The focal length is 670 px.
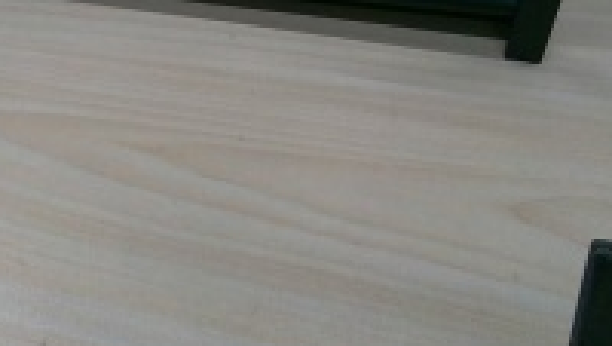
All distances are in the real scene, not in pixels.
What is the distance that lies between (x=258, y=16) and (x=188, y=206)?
0.090 metres

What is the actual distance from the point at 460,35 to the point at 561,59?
3.0cm

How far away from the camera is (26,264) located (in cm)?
14.9

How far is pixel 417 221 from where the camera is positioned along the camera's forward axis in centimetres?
16.5

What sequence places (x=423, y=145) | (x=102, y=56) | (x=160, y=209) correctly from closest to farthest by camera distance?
(x=160, y=209) → (x=423, y=145) → (x=102, y=56)

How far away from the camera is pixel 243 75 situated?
206 mm

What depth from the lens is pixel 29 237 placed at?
0.510 ft

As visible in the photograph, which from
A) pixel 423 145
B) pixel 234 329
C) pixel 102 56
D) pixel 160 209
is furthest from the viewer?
pixel 102 56

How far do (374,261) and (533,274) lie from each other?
34 millimetres

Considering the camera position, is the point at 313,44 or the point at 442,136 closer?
the point at 442,136

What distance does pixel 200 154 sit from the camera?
179 mm

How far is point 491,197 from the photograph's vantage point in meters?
0.172

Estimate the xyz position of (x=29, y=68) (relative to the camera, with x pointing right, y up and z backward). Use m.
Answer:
(-0.090, 0.034, -0.206)

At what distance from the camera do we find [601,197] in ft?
0.569

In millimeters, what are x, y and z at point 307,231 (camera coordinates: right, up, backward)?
(0, -14, -161)

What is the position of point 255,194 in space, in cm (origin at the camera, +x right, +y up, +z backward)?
(-1.3, -0.6, -16.9)

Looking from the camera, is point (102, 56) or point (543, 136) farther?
point (102, 56)

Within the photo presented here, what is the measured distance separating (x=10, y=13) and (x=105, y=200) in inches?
4.24

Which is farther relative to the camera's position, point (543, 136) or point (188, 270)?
point (543, 136)

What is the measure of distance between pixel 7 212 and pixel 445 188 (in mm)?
111

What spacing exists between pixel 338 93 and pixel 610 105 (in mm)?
73

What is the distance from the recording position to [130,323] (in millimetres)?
140

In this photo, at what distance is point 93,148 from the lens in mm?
180
